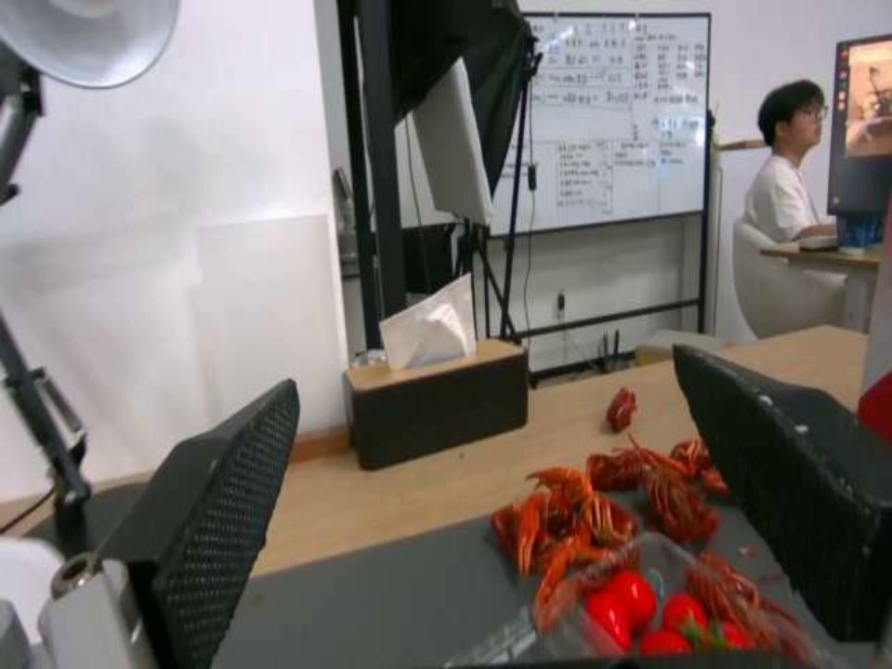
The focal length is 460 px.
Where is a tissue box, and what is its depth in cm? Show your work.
Pixel: (407, 414)
Endpoints: (348, 421), (527, 384)
Apparent size = sqrt((527 - 348)^2 + (421 - 384)^2) = 183 px
True size: about 22.9 cm
Depth = focal length * true size / apparent size = 460 * 22.9 / 183 = 57.6 cm
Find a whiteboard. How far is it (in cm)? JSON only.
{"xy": [621, 85], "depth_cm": 258.7}
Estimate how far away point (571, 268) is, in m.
2.940
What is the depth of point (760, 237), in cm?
200.7
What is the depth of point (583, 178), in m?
2.614
